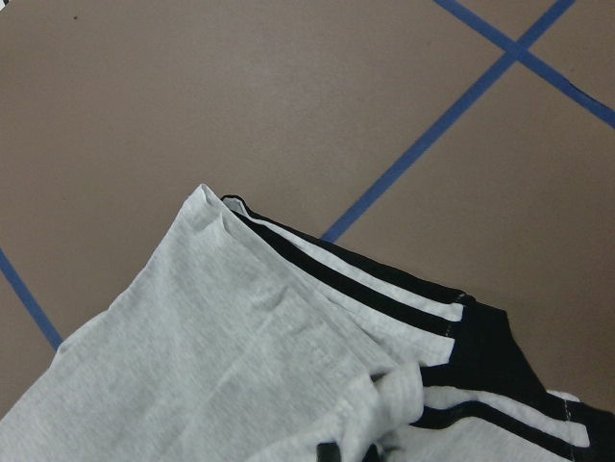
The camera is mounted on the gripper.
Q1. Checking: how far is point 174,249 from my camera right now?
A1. Maybe 0.339 metres.

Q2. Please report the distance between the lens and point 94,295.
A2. Maybe 0.346 metres.

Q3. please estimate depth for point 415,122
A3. The camera is 0.323 metres from point 415,122.

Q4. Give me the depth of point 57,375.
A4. Looks like 0.337 metres.

